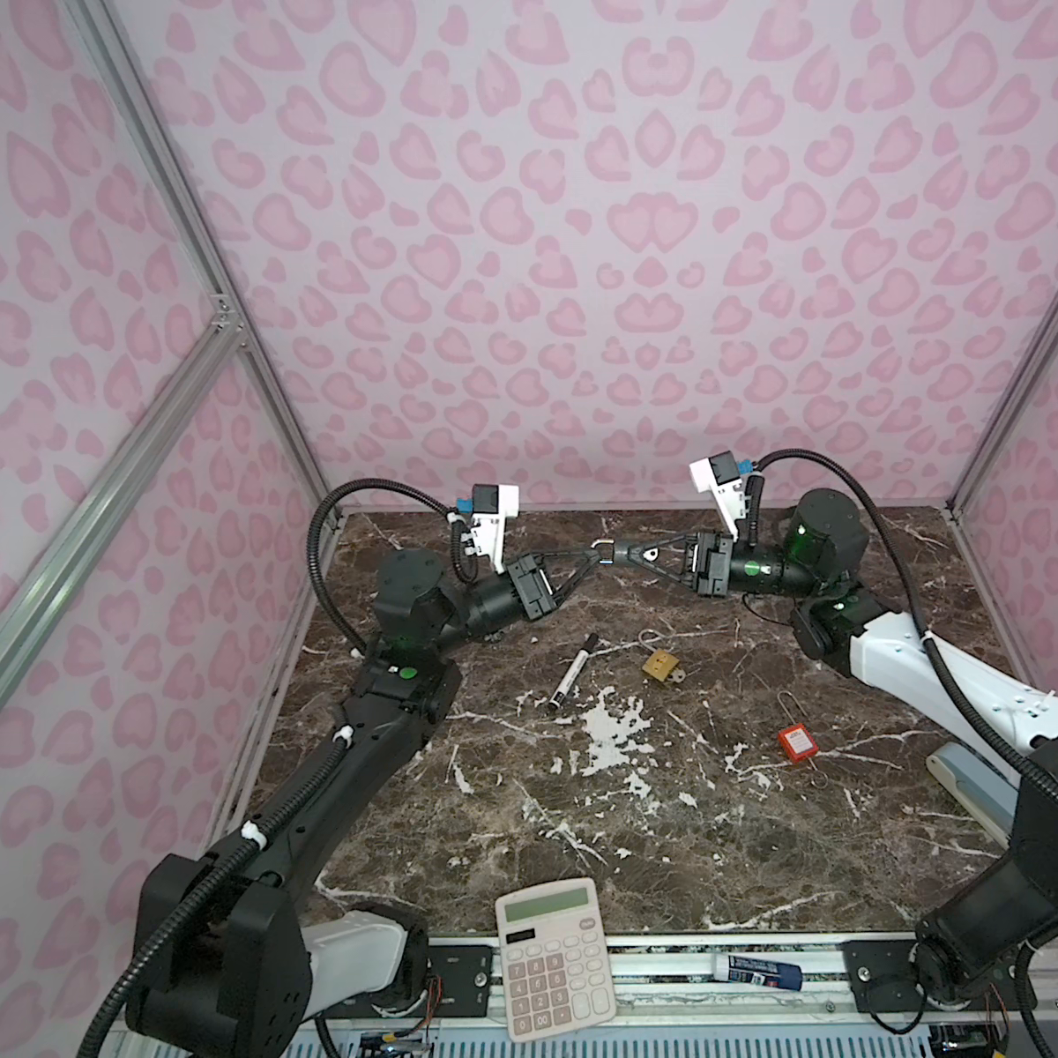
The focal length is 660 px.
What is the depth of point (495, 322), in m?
0.990
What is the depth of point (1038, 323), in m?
0.991
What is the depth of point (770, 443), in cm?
117.0
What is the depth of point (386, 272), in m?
0.930
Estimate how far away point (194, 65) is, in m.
0.748
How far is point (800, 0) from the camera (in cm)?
72.4
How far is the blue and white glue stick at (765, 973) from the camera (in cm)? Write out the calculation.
Endpoints: (726, 967), (804, 979)
Real size ≈ 8.9 cm
Size in the image = √((804 - 726)² + (979 - 967)²) = 79 px
Distance from the camera = focal length × real size / size in the image = 660 × 8.9 / 79 = 74.4 cm
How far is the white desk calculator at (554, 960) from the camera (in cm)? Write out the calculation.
Endpoints: (501, 968), (606, 951)
Real size ≈ 11.8 cm
Size in the image = √((606 - 501)² + (968 - 951)²) = 106 px
Distance from the camera = focal length × real size / size in the image = 660 × 11.8 / 106 = 73.5 cm
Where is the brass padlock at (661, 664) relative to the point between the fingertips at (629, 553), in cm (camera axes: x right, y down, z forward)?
5.8, 16.4, 30.4
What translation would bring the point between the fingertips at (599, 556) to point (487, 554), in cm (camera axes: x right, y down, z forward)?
-11.3, -0.2, -3.1
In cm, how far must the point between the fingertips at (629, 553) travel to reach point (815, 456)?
22.9
